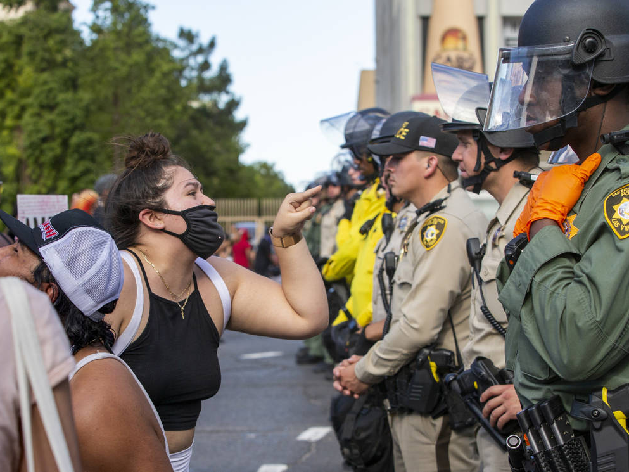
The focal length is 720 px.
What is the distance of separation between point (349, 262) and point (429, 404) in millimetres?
2939

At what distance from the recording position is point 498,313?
3114 millimetres

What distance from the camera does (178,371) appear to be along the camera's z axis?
2.62 metres

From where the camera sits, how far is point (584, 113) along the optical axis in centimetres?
216

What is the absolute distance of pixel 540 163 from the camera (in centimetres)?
372

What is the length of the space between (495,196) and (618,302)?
176cm

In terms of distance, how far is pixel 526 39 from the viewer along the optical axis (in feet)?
7.46

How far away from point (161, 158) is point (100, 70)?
30.9m

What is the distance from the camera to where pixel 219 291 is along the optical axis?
2956 mm

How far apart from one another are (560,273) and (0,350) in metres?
1.40

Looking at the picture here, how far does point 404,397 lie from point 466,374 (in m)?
0.79

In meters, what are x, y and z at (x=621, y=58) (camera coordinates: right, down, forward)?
(0.90, -0.52, 2.09)

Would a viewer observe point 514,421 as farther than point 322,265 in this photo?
No

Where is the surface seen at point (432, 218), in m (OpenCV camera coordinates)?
(0.62, -0.09, 3.79)

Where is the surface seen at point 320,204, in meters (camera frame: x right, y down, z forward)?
(0.09, -0.47, 10.79)

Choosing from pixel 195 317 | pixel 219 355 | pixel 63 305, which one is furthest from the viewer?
pixel 219 355

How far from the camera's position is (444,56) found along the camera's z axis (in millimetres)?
13926

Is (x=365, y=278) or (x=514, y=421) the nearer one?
(x=514, y=421)

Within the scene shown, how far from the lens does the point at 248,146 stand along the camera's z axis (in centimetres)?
6063

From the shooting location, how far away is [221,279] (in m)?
3.02

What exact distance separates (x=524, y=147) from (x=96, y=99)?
30838mm

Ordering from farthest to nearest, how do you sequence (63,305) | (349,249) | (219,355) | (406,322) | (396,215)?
1. (219,355)
2. (349,249)
3. (396,215)
4. (406,322)
5. (63,305)

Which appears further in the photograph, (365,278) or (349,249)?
(349,249)
